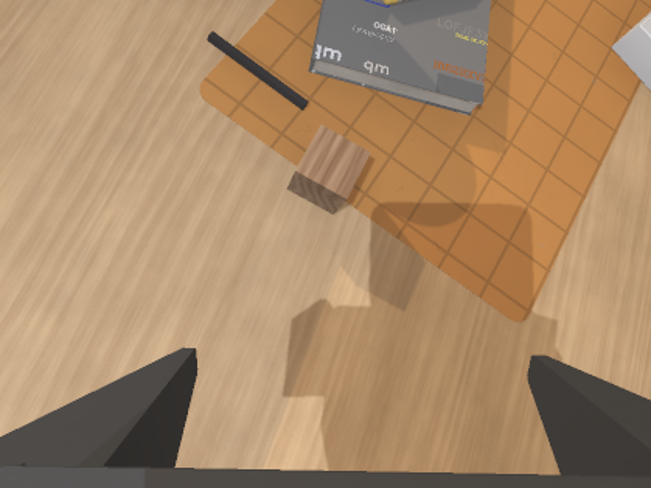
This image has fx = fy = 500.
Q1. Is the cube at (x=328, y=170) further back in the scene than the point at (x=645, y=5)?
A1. No

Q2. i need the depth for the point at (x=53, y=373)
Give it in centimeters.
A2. The camera sees the point at (x=53, y=373) at a depth of 28.3 centimeters.

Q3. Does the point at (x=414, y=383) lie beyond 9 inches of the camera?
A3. Yes

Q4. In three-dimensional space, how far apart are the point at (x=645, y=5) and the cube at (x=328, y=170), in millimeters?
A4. The estimated distance from the cube at (x=328, y=170) to the point at (x=645, y=5) is 368 millimeters.

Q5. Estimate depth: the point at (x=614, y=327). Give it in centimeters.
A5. The estimated depth of the point at (x=614, y=327) from the camera is 36.8 centimeters.

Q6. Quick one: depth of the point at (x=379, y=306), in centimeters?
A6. The camera is separated from the point at (x=379, y=306) by 33.2 centimeters.

